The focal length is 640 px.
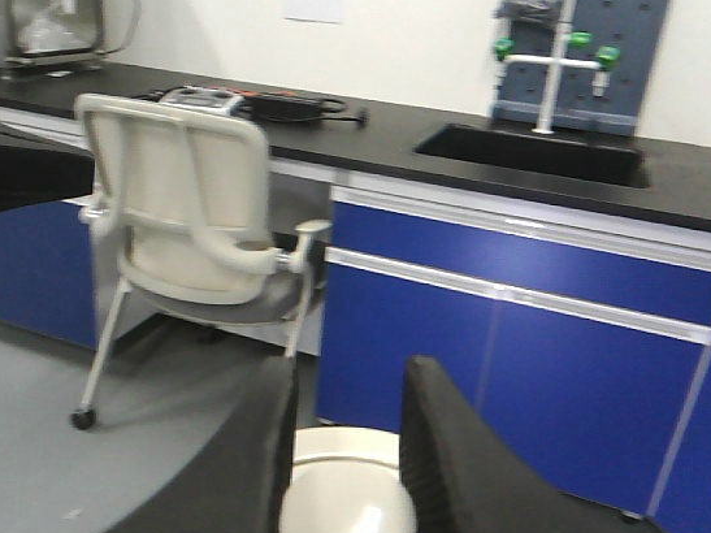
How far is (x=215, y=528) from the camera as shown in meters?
0.070

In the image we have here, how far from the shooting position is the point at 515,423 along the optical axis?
1.478 metres

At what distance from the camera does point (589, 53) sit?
176.0 cm

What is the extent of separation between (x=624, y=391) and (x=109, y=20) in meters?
2.029

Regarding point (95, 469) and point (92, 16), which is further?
point (92, 16)

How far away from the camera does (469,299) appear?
4.571 feet

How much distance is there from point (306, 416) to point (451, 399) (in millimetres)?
1719

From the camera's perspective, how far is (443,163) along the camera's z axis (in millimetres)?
1381

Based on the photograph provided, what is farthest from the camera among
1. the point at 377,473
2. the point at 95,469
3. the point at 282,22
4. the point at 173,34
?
the point at 173,34

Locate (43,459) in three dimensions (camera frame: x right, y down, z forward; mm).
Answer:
(-749, 463, 1557)

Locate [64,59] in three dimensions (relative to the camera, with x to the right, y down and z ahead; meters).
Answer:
(-0.920, -0.657, 2.010)

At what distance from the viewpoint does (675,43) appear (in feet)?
5.682

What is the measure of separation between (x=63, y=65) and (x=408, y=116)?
44.35 inches

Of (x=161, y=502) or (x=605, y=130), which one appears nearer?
(x=161, y=502)

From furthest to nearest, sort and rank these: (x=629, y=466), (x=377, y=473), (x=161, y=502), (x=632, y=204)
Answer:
(x=629, y=466)
(x=632, y=204)
(x=377, y=473)
(x=161, y=502)

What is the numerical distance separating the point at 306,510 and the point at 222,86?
2102mm

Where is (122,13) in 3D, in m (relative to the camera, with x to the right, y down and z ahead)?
(-0.814, -0.887, 2.221)

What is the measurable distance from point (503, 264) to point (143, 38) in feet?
5.267

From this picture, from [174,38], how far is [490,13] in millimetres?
1083

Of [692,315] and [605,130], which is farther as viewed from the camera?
[605,130]

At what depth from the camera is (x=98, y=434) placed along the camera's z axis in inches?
64.94

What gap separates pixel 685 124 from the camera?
5.901 feet

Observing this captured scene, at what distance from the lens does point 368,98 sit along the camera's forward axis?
2.072m
